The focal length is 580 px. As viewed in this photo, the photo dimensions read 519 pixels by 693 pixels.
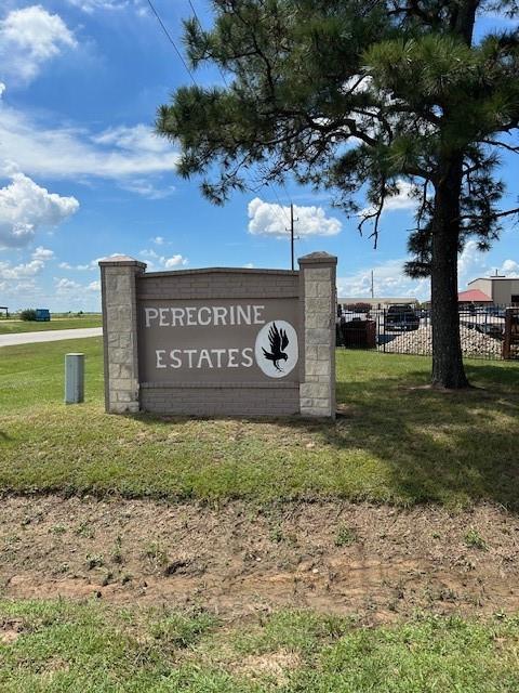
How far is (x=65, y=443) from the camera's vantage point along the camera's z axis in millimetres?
5879

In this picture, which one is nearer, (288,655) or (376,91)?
(288,655)

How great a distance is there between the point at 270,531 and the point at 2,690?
211cm

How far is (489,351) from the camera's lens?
17.1 meters

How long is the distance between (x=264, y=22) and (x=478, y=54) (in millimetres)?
2952

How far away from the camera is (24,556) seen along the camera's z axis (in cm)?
405

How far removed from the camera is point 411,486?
4.78m

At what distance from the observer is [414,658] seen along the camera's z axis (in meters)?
2.70

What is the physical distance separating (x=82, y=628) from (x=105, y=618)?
0.15m

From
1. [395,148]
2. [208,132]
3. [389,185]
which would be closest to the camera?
[395,148]

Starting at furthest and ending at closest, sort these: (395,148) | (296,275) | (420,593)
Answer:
(296,275)
(395,148)
(420,593)

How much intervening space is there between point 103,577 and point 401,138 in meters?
4.68

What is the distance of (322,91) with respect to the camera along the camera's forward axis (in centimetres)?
661

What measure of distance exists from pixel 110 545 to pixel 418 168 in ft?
15.6

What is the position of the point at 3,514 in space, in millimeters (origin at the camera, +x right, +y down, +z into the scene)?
(-2067, 1359, 4680)

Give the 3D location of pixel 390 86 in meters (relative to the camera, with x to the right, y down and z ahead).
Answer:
(1.25, -2.48, 5.52)

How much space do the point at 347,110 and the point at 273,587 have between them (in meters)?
5.45

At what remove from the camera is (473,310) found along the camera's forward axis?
80.2 ft

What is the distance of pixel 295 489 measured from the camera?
476cm

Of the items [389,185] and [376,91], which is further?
[389,185]

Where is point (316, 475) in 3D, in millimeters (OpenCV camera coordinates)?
(489, 1113, 4988)

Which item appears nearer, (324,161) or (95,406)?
(95,406)

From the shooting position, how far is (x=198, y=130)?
7.80 metres
